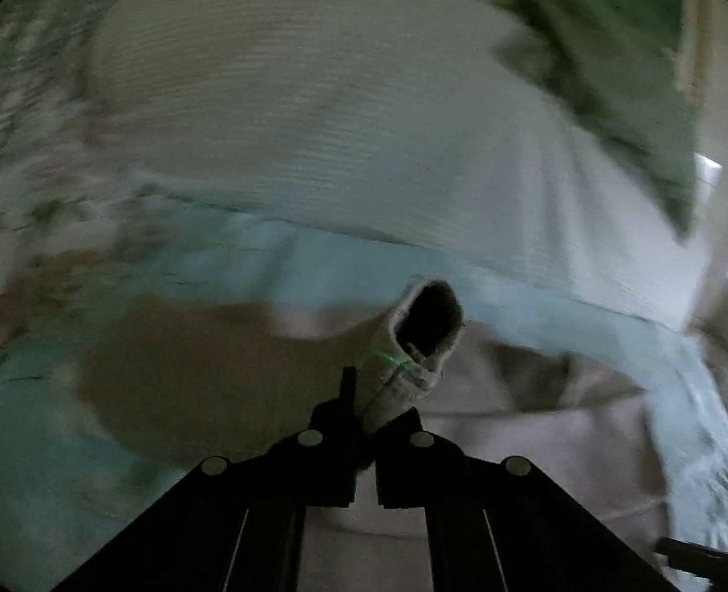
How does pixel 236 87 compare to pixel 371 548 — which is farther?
pixel 236 87

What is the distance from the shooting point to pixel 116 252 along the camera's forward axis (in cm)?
26.8

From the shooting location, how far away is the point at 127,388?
0.18 m

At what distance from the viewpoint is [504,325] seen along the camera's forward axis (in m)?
0.36

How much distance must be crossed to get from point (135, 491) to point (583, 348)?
527 mm

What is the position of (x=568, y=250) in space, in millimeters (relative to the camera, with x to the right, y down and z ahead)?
(318, -70, 411)

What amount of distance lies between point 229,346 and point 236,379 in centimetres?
3.3

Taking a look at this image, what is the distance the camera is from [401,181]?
1.156ft

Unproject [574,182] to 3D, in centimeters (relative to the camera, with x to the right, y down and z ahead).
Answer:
(30.5, -16.3, 35.9)

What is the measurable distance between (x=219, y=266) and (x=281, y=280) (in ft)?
0.23

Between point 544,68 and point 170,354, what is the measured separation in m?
0.51

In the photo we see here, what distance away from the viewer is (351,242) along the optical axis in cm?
37.4

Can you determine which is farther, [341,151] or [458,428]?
[341,151]

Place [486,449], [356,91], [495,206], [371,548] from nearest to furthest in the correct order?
[371,548] → [486,449] → [356,91] → [495,206]

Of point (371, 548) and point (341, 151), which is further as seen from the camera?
point (341, 151)

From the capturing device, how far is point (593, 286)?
1.476 ft

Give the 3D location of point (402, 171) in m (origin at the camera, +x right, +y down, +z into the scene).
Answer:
(0.045, -0.145, 0.346)

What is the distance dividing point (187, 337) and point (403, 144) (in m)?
0.30

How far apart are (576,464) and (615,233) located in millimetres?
398

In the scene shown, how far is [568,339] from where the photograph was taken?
0.38 metres

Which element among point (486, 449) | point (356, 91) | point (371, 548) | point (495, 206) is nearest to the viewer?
point (371, 548)

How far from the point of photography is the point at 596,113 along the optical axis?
29.6 cm

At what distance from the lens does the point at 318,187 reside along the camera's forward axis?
0.35 meters
